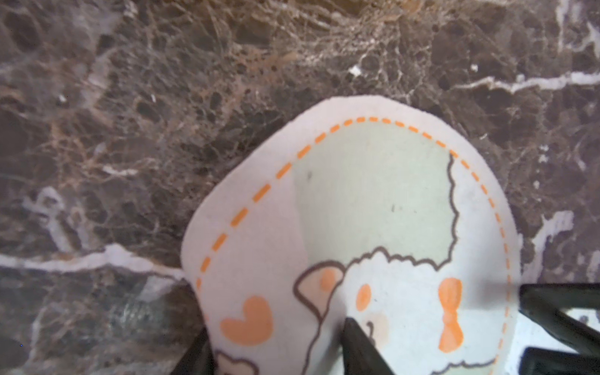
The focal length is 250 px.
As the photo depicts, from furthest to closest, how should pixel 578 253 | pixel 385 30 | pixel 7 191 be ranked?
pixel 578 253, pixel 385 30, pixel 7 191

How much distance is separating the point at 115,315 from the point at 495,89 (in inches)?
6.94

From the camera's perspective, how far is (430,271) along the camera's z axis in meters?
0.114

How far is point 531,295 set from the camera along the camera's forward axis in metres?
0.131

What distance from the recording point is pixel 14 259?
0.073m

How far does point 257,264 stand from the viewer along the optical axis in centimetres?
8.2

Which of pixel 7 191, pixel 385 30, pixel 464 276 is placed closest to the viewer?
pixel 7 191

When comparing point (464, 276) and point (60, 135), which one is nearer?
point (60, 135)

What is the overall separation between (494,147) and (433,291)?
6.8cm

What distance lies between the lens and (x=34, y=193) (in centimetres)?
7.4

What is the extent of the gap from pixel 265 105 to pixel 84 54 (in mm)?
58

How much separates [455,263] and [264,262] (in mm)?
91

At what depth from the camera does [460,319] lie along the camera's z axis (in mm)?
126

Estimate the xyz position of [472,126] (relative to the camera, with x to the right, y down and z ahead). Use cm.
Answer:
(7.7, -2.6, 11.8)

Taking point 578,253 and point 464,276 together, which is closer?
point 464,276

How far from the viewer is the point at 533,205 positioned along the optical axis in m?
0.134

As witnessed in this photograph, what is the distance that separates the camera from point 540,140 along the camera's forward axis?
0.130 m

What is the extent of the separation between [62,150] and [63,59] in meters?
0.026

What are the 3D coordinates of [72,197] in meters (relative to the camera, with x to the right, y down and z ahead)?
(-0.074, 0.003, 0.077)

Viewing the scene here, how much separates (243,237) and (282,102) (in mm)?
47

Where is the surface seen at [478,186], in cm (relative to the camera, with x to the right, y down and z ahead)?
(8.0, -0.1, 12.0)

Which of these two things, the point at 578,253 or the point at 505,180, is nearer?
the point at 505,180

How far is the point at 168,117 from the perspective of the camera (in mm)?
82
